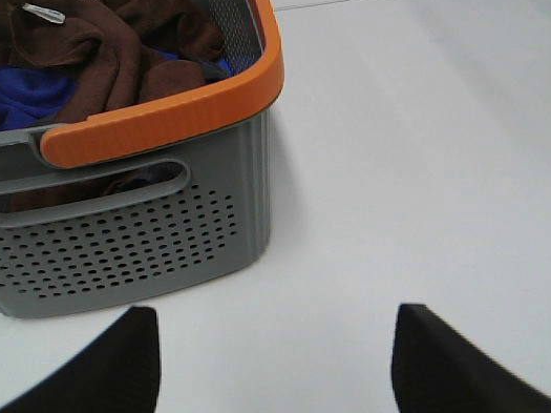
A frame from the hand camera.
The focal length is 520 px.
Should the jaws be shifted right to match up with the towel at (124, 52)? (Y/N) N
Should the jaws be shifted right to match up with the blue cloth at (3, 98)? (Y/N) N
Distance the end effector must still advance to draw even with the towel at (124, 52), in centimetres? Looks like 36.6 cm.
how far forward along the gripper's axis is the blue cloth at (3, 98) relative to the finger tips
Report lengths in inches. About 14.0 in, forward only.
